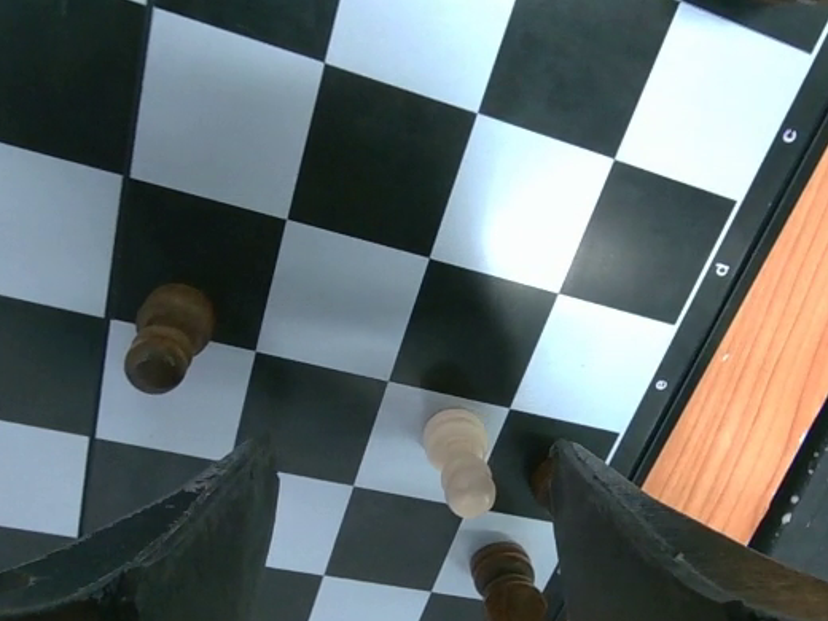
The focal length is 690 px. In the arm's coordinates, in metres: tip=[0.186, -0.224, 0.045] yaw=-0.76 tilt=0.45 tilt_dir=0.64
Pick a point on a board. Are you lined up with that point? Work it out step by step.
Board: pixel (456, 175)
Spot straight below the gripper: (406, 406)
Error right in the image ~ 0.010 m
Error up in the image ~ 0.055 m
Image right, in the arm's axes = (cos(yaw), sin(yaw)) = (cos(-0.76), sin(-0.76)) = (0.725, -0.689)
Image up, in the arm's axes = (-sin(yaw), cos(yaw)) = (0.689, 0.725)
Move = error right * image right + error up * image up = 0.010 * (0.725, -0.689) + 0.055 * (0.689, 0.725) = (0.045, 0.033) m
Goal = tip + move = (0.186, -0.224) + (0.045, 0.033) = (0.231, -0.191) m
Distance to move = sqrt(0.045**2 + 0.033**2) = 0.056 m
Lined up (within 0.02 m)? 0.056 >= 0.02, so no
